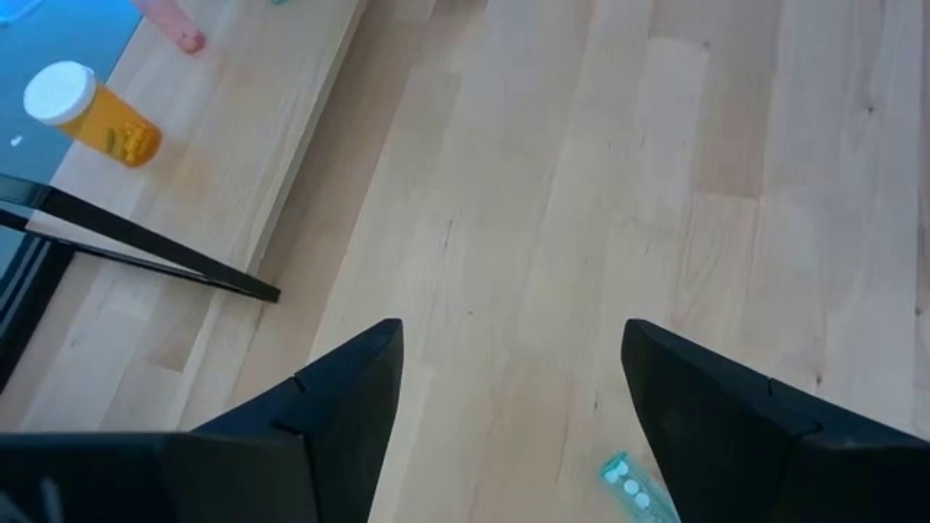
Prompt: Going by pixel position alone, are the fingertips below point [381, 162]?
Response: yes

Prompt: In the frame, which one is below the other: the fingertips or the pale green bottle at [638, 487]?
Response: the pale green bottle at [638, 487]

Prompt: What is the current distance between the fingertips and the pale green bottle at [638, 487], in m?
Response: 0.219 m

